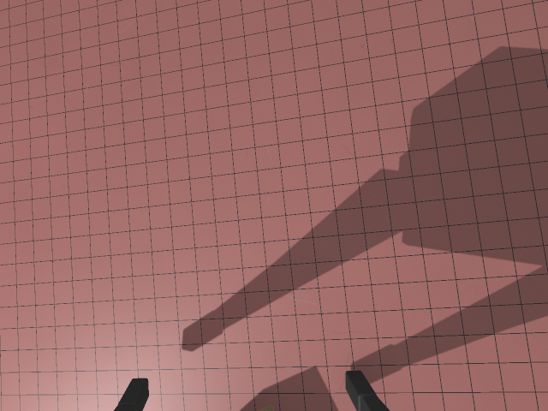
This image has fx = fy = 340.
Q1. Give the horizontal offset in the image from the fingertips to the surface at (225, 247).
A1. 1.0 cm left.

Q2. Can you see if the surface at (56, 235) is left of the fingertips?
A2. Yes.

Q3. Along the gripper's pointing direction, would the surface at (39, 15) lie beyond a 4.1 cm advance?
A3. Yes.

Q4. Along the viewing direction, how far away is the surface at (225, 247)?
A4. 15.5 cm.

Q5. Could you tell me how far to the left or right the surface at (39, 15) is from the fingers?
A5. 11.1 cm left.

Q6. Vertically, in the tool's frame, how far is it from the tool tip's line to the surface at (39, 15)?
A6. 17.2 cm up.

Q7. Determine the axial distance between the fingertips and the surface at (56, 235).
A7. 3.9 cm.

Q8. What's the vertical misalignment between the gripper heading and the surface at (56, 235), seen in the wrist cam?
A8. 5.5 cm up.

